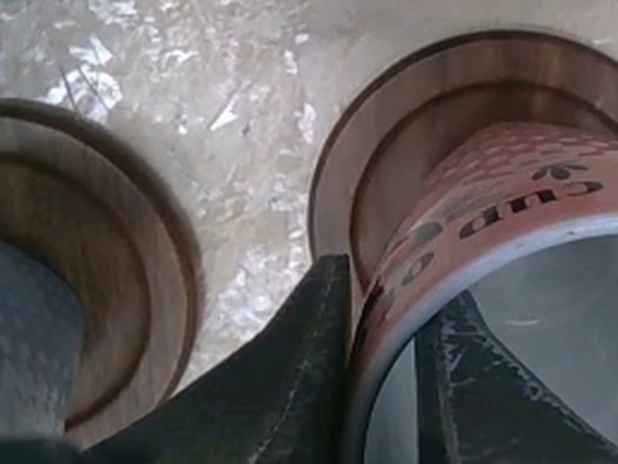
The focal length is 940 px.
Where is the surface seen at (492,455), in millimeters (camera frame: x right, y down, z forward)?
(7, 8, 34)

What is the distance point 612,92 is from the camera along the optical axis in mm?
198

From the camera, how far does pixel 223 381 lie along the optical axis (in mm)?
97

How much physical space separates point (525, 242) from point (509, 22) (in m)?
0.11

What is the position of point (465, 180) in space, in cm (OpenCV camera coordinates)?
(2.5, -0.8, 14.8)

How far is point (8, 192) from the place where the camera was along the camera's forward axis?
220mm

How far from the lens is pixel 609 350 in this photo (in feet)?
0.62

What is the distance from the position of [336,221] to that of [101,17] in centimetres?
6.9

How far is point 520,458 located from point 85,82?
0.20m

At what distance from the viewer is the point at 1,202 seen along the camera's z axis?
221mm

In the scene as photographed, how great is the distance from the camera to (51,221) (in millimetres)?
221

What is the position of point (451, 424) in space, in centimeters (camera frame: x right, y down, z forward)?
(1.3, 1.7, 8.2)

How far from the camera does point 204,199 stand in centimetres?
22.2

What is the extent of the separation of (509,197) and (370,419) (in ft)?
0.11

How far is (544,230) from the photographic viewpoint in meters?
0.11

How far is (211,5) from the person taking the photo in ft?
0.68
